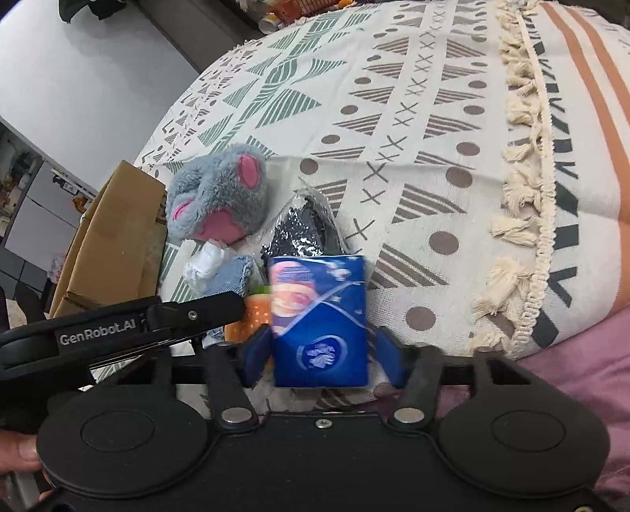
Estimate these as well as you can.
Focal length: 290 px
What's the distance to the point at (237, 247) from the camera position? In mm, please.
248

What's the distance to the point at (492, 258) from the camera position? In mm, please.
148

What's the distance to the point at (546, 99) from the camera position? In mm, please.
163

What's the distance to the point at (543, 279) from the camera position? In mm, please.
119

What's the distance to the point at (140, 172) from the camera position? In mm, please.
312

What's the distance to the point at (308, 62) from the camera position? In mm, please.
352

